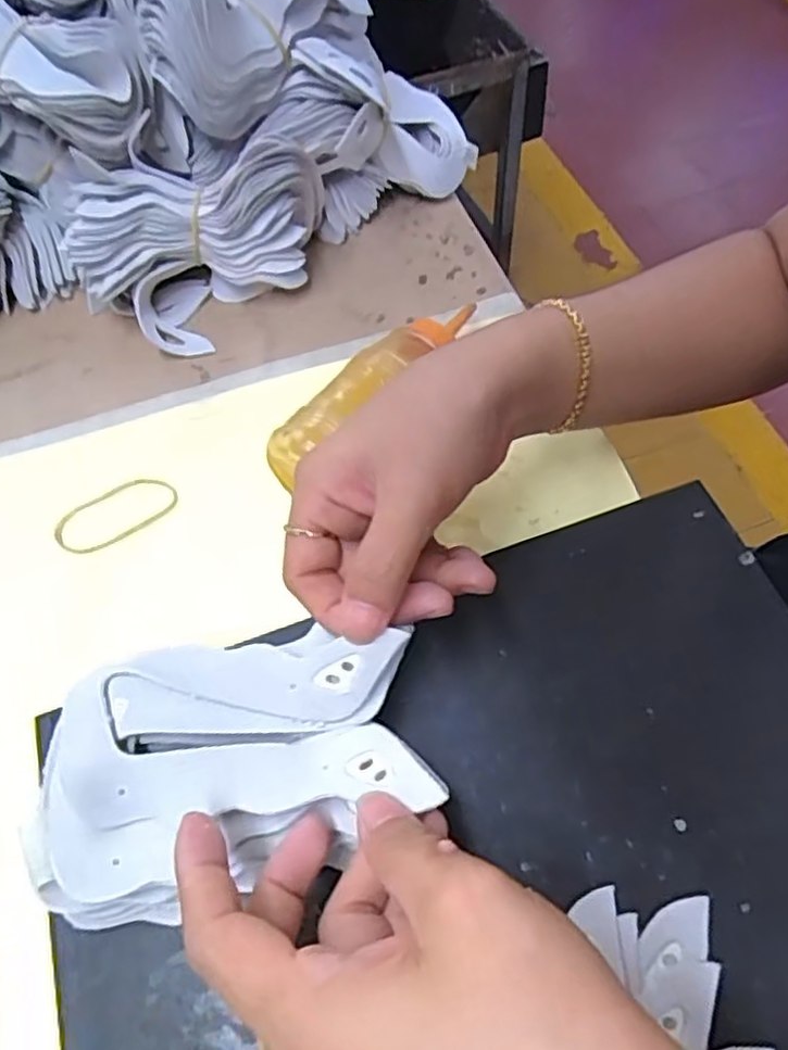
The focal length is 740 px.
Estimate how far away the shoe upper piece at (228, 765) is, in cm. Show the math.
Opposite edges: (28, 877), (441, 778)
Physical size ≈ 14.7 cm
Size in pixels = √((441 − 28)² + (877 − 778)²) = 425 px
Depth = focal length × physical size ÷ size in pixels = 740 × 14.7 ÷ 425 = 25.6 cm
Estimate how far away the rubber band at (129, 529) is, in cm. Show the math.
Opposite edges: (57, 544), (174, 486)
Physical size ≈ 6.5 cm
Size in pixels = √((174 − 57)² + (544 − 486)²) = 131 px
Depth = focal length × physical size ÷ size in pixels = 740 × 6.5 ÷ 131 = 36.7 cm
